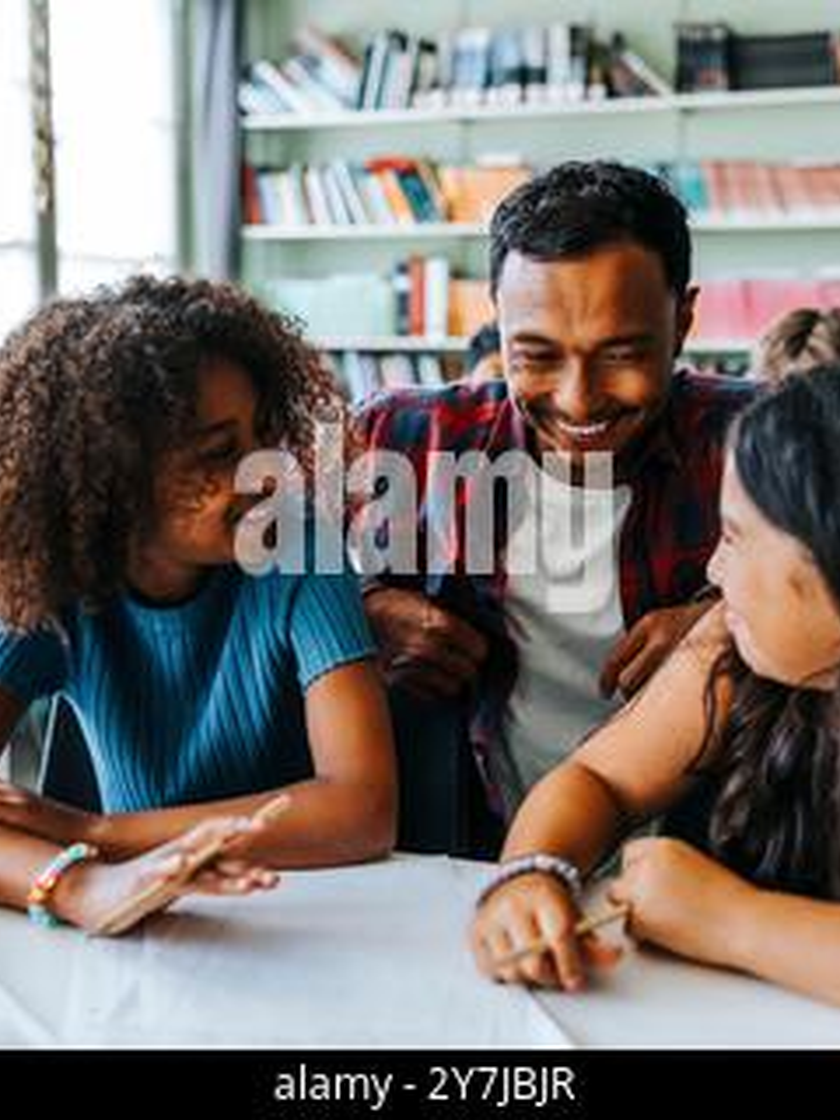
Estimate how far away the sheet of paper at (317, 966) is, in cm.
91.2
